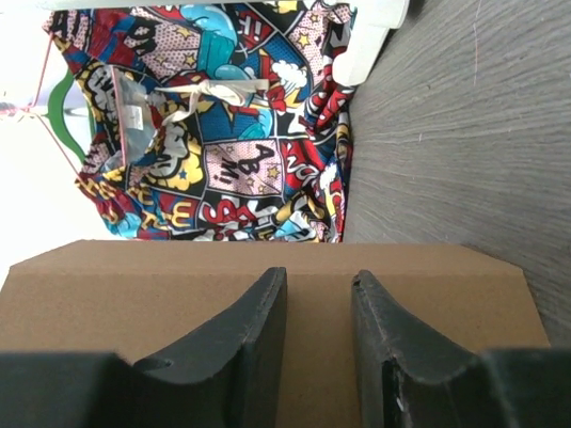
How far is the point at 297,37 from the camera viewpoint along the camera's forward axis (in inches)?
23.65

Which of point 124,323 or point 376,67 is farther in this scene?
point 376,67

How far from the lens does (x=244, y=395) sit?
2.87 inches

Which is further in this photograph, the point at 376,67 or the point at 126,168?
the point at 126,168

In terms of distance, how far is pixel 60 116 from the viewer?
2.510ft

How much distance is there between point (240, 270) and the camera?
0.156 metres

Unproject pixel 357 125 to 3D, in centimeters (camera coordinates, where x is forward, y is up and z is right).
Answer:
(50.1, 9.7, 7.9)

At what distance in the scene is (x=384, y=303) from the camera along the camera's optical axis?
0.349ft

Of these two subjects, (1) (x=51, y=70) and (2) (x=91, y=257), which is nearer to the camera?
(2) (x=91, y=257)

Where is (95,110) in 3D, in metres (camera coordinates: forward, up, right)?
(0.682, 0.147, -0.268)

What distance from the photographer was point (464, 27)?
21.9 cm

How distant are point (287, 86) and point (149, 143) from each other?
208mm

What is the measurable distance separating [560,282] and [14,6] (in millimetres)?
336

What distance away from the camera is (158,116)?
657 mm

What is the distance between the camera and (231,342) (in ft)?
0.281

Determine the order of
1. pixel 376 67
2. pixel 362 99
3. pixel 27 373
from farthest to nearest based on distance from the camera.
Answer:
pixel 362 99 → pixel 376 67 → pixel 27 373

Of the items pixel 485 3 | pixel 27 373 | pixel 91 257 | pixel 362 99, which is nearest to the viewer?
pixel 27 373

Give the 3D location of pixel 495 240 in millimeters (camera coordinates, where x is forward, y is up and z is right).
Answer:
(187, -11, 89)

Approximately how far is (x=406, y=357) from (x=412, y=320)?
0.071 ft

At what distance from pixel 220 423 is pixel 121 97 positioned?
66.6 centimetres

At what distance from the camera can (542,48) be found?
0.154 meters

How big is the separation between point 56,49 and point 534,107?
727mm

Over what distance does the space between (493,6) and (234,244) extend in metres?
0.149
